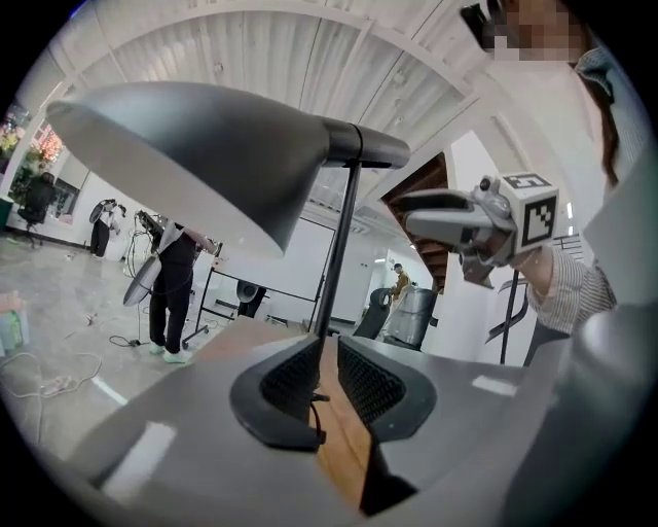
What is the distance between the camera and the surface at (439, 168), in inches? 62 inches
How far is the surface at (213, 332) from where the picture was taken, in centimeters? 187 centimeters
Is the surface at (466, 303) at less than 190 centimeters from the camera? yes
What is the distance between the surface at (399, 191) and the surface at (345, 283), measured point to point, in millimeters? 2365 millimeters
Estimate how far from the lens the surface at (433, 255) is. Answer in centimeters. 268 centimeters
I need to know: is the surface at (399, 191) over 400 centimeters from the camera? no
